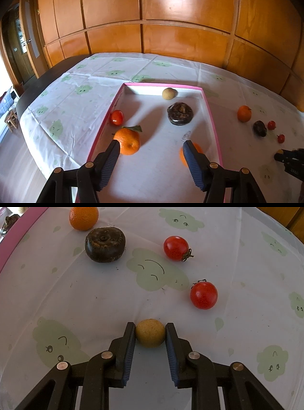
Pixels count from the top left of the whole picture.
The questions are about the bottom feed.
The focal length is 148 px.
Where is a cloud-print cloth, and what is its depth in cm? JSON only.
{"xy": [237, 264], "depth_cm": 16.4}
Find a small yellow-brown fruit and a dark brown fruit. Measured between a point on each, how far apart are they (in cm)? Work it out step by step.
Small yellow-brown fruit: at (150, 333), depth ≈ 10.7 cm
Dark brown fruit: at (105, 244), depth ≈ 13.3 cm
Offset across the image ≈ 8.6 cm
Depth offset = 13.3 − 10.7 = 2.6 cm
Straight-line distance = √(offset across the image² + depth offset²) = √(8.6² + 2.6²) = 9.0 cm
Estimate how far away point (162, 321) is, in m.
0.128
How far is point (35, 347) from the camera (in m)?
0.103
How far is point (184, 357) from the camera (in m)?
0.077
